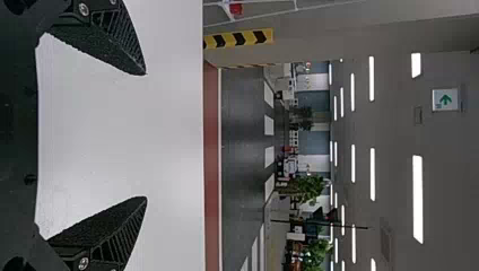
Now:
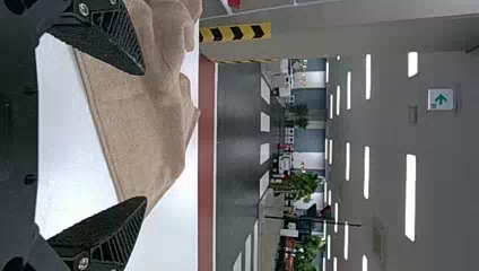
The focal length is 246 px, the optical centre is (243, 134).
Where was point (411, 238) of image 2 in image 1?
[420, 241]
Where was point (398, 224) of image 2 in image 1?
[406, 226]
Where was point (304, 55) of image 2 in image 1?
[307, 59]
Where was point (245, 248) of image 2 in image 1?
[252, 253]
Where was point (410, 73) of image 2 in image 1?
[414, 74]
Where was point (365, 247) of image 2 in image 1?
[373, 250]
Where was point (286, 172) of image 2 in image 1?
[291, 175]
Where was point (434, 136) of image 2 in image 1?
[440, 136]
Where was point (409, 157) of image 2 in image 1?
[415, 158]
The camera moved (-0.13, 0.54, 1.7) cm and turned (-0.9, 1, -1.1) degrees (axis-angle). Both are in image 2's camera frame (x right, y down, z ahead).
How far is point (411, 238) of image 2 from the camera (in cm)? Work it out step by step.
Same point in image 1: (420, 241)
Lens distortion: small
Without the rotation = (420, 241) rotated by (0.9, -1, 1.1) degrees = (410, 238)
Shift in x = 410 − 411 = -1 px, too small to triangulate
Estimated depth ≈ 353.0 cm
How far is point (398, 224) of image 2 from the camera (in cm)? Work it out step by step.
Same point in image 1: (406, 226)
Lens distortion: small
Without the rotation = (406, 226) rotated by (0.9, -1, 1.1) degrees = (397, 224)
Shift in x = 397 − 398 = -1 px, too small to triangulate
Estimated depth ≈ 409.4 cm
